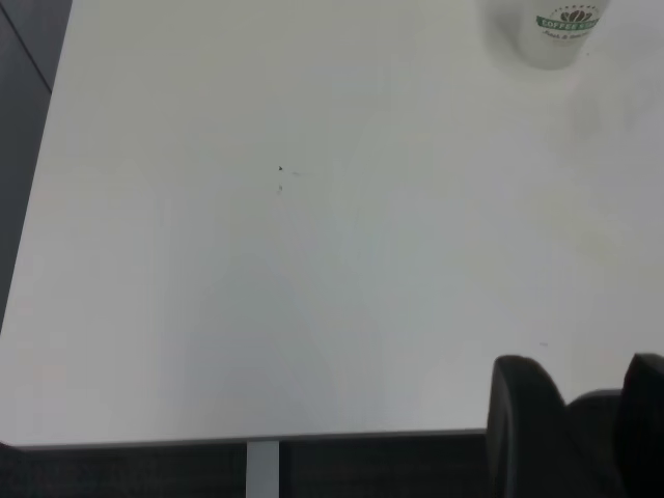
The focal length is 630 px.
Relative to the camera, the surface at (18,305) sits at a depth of 0.516 m.
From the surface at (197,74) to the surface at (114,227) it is 0.180 m.
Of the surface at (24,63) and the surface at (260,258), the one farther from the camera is the surface at (24,63).
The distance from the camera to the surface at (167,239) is 0.540 m.
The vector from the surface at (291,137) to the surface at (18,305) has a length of 0.270 m.
